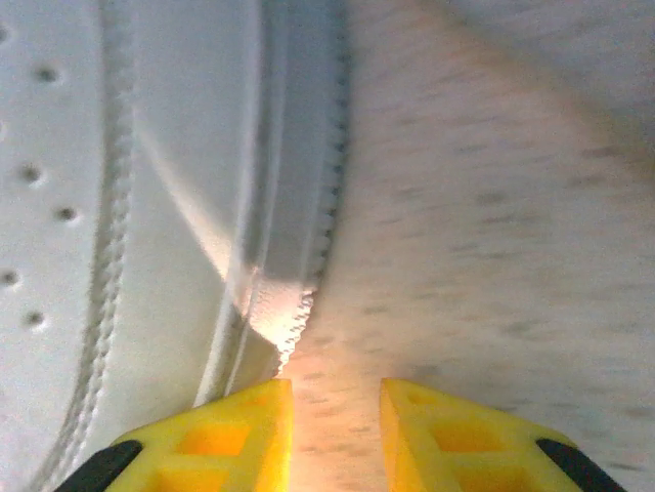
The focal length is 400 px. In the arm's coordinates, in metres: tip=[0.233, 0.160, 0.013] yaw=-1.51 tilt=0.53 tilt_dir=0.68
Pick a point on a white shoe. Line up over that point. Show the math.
White shoe: pixel (174, 133)
Where the gripper would land: (341, 391)
Error right in the picture ≈ -0.032 m
Error up in the picture ≈ 0.061 m
Picture right, in the arm's axes = (cos(yaw), sin(yaw)) = (cos(-1.51), sin(-1.51)) = (0.061, -0.998)
Picture up, in the arm's axes = (-sin(yaw), cos(yaw)) = (0.998, 0.061)
Move = error right × picture right + error up × picture up = -0.032 × (0.061, -0.998) + 0.061 × (0.998, 0.061) = (0.059, 0.036) m
New position = tip + move = (0.233, 0.160) + (0.059, 0.036) = (0.292, 0.196) m
Distance to move = √(0.059² + 0.036²) = 0.069 m
Lined up to begin with (within 0.02 m)? 0.069 ≥ 0.02, so no
